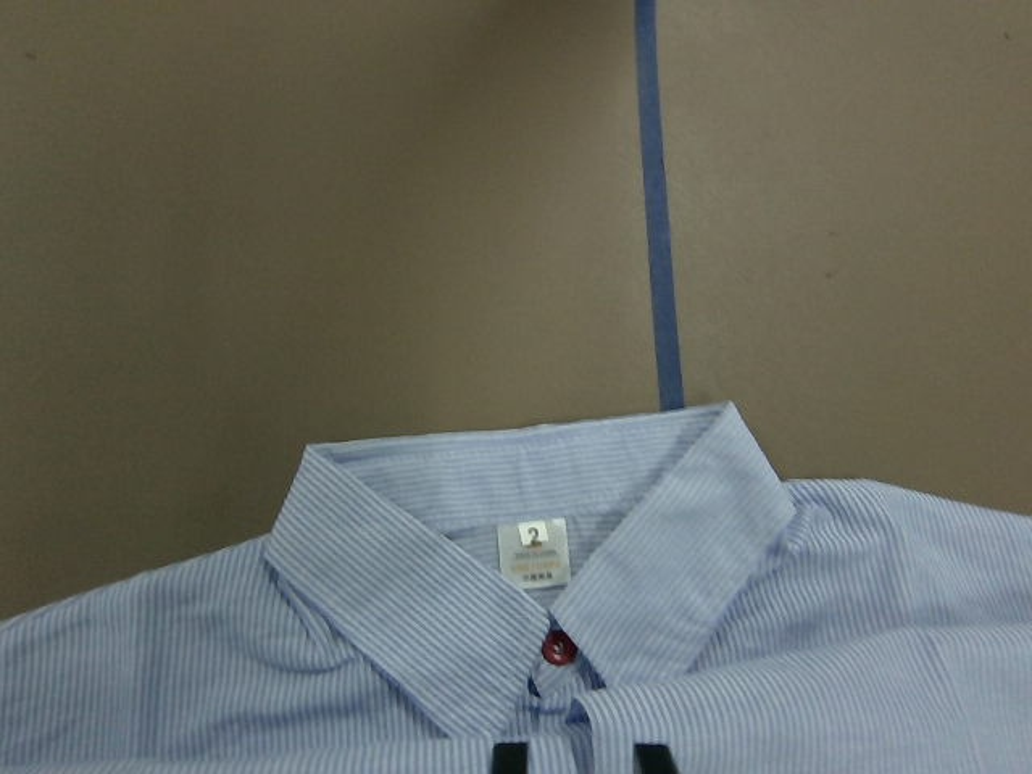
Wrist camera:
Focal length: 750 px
The real width of the label is roughly 2.6 cm.
The distance between the lens and the label is 27.5 cm.
